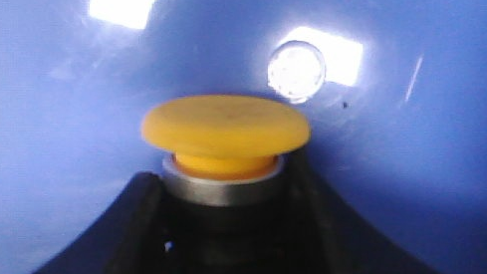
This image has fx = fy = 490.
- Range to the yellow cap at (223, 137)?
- 10.4cm
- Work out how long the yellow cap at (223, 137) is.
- 3.8cm
